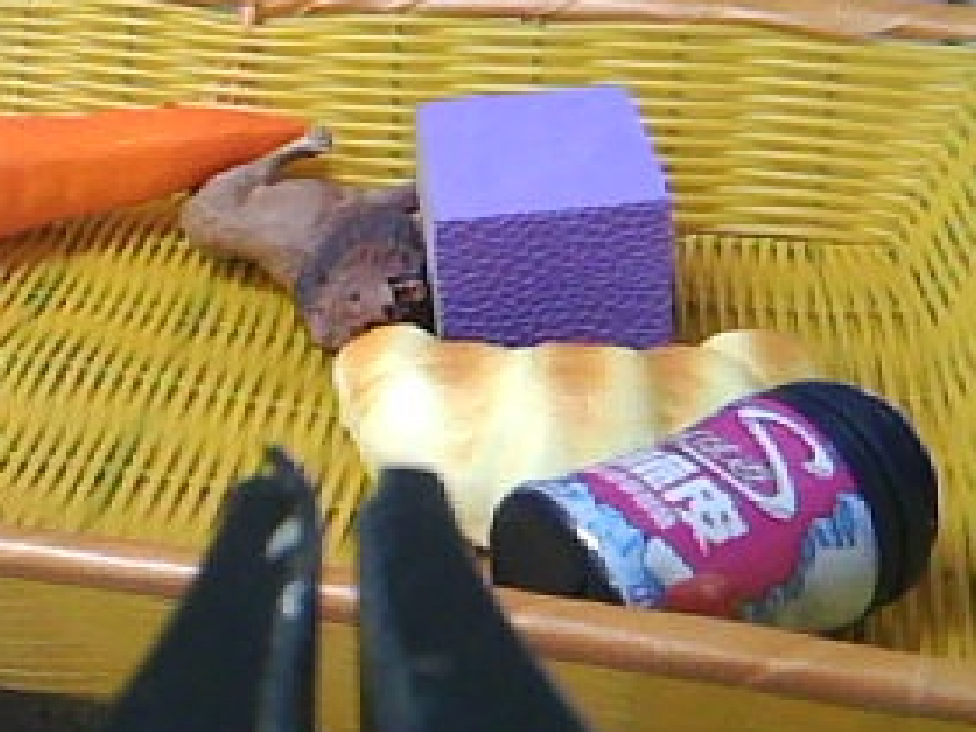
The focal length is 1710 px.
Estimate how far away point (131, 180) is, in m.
0.510
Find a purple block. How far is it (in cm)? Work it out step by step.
Location: (540, 183)
Edge pixels: (426, 232), (670, 211)
Size in pixels = sqrt((670 - 426)^2 + (232 - 211)^2) = 245 px
Actual size: about 6.0 cm
Depth = focal length * actual size / size in pixels = 1710 * 6.0 / 245 = 41.9 cm
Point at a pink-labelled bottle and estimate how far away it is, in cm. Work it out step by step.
Location: (788, 513)
Edge pixels: (501, 506), (935, 506)
Size in pixels = 935 - 501 = 434 px
Actual size: about 8.6 cm
Depth = focal length * actual size / size in pixels = 1710 * 8.6 / 434 = 33.9 cm
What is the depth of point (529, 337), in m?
0.436
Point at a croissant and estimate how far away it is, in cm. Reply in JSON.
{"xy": [494, 418], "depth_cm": 38.0}
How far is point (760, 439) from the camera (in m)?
0.341
